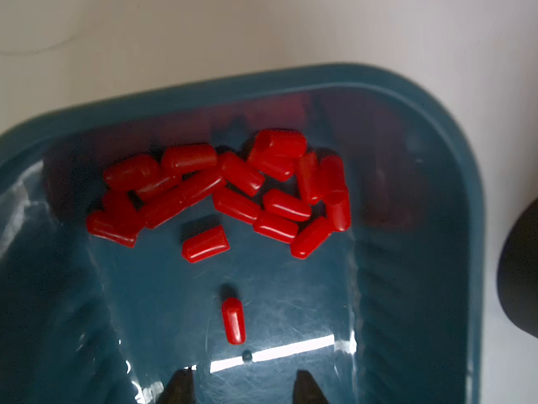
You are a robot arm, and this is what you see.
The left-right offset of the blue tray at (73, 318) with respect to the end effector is 0.077 m left.
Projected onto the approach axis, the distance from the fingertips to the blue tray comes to 0.032 m.
